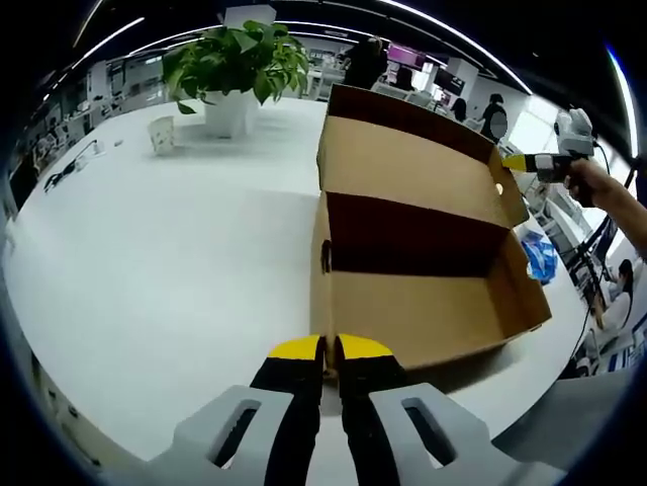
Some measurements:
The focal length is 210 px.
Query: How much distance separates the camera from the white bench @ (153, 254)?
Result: 0.202 meters
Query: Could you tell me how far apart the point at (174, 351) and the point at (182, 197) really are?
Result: 0.238 meters
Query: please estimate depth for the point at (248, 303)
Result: 0.199 meters
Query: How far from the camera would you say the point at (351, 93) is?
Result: 0.229 meters
